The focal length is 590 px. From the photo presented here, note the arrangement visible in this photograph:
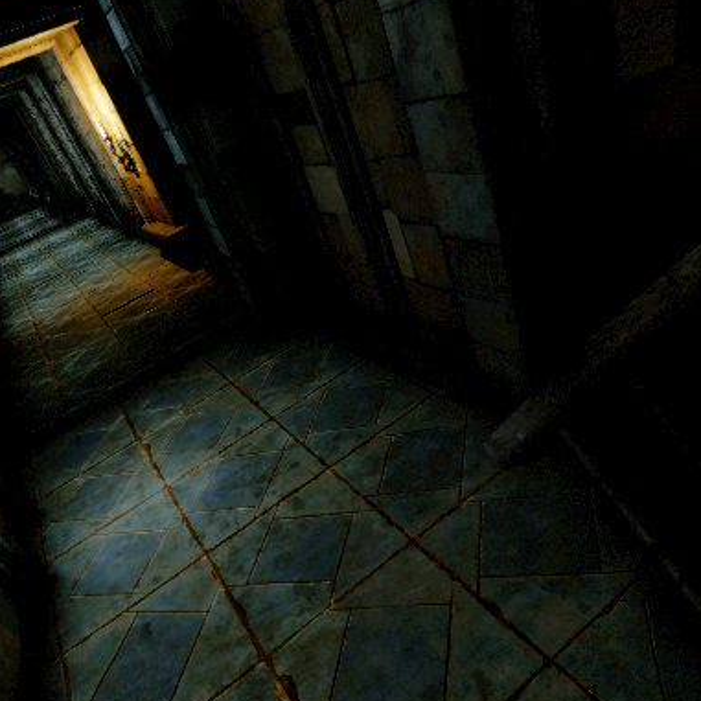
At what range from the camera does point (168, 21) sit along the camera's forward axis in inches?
176

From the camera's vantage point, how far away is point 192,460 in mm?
4508

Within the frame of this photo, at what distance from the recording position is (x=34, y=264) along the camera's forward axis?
14.8 m

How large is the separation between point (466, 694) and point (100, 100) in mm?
9490

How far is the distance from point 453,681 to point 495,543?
0.73 metres

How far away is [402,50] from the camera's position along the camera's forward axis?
112 inches

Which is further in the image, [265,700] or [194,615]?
[194,615]

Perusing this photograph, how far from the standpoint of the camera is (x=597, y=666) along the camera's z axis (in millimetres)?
2237

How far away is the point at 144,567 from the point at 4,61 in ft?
27.9

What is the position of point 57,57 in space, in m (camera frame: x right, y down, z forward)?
(-4.49, -4.45, 9.38)

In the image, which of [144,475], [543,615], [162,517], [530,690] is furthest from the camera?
[144,475]

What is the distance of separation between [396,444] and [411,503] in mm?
568

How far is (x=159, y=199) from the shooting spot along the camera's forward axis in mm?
9396

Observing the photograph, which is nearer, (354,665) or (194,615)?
(354,665)

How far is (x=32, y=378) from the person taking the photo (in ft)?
25.0

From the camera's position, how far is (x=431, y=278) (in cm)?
405

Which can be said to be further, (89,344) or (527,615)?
(89,344)

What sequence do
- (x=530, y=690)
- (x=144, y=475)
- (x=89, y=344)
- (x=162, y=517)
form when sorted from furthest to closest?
1. (x=89, y=344)
2. (x=144, y=475)
3. (x=162, y=517)
4. (x=530, y=690)

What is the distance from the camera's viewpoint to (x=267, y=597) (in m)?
3.10

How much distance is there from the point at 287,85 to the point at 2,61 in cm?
689

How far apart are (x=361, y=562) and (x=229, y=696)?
90cm

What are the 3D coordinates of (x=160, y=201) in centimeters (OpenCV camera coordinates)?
(-295, -228, 935)

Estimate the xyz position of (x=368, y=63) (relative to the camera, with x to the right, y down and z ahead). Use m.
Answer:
(0.11, -1.60, 3.43)
